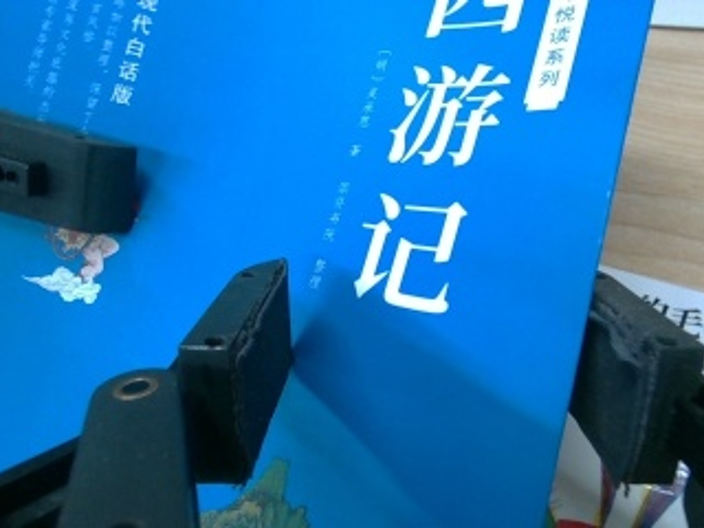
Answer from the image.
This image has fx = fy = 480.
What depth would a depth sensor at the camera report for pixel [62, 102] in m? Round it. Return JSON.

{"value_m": 0.14}

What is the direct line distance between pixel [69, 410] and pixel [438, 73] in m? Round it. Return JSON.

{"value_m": 0.11}

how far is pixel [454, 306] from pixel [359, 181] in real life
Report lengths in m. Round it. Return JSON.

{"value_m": 0.03}

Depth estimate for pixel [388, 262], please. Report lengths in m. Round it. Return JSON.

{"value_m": 0.09}

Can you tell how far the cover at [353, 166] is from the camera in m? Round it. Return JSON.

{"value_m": 0.10}

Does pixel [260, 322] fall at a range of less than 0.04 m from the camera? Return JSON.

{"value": false}

